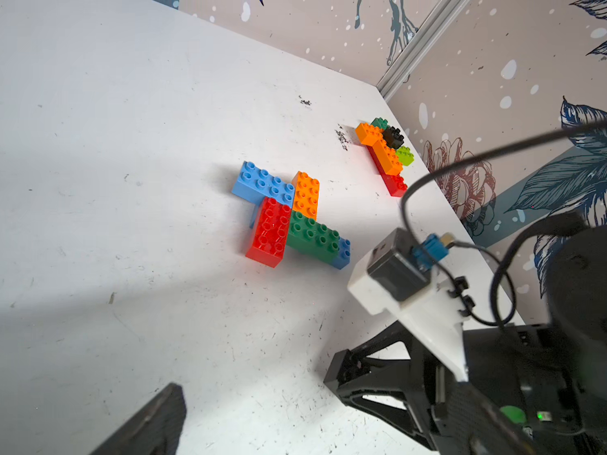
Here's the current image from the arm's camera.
Input: Width of the green brick at pixel 314,238 please. I need it in mm. Leave out the unit.
Output: 36
Input: The green brick at pixel 314,238 length (mm)? Leave out the unit.
Output: 62
Input: Which of the blue brick at pixel 256,186 and the orange brick at pixel 308,186 is at the greater distance from the camera?
Output: orange brick
